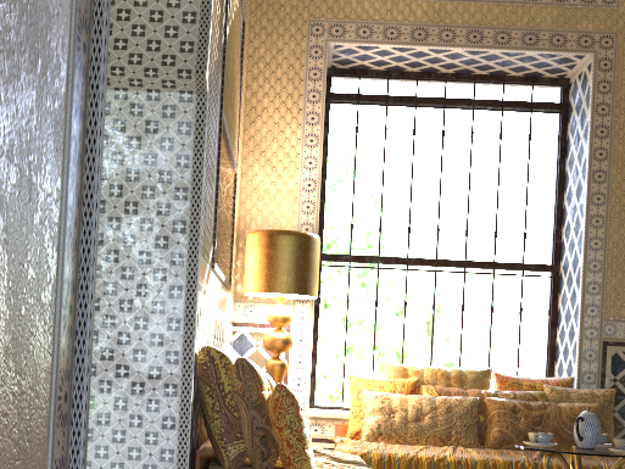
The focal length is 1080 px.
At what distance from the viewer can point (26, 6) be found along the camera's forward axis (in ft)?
7.72

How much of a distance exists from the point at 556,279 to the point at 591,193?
128cm

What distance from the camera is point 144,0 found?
666 cm

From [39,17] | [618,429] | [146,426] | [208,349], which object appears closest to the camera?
[39,17]

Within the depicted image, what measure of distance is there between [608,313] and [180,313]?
21.1ft

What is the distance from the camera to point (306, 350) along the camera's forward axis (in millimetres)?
11434

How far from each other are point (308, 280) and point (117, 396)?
4.29 m

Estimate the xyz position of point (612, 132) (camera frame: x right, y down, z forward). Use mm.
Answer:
(3152, -1055, 11807)

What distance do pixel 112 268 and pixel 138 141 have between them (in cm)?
78

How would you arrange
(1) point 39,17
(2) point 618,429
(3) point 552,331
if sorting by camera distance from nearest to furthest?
(1) point 39,17
(2) point 618,429
(3) point 552,331

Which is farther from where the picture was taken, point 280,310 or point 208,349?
point 280,310

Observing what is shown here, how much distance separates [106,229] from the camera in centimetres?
653

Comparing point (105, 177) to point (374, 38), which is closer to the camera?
point (105, 177)

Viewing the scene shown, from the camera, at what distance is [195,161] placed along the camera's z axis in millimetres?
6569

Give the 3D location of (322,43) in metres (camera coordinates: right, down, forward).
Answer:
(0.09, -2.02, 11.85)

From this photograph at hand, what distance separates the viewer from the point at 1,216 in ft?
7.19

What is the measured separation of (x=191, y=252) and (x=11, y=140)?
167 inches

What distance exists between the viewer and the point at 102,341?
6439 millimetres

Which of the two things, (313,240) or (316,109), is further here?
(316,109)

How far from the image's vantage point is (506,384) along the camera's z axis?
1128 centimetres

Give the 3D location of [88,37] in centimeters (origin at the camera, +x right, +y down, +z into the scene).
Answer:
(-62, -54, 302)

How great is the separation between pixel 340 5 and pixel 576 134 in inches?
117

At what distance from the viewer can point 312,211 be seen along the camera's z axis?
11623mm
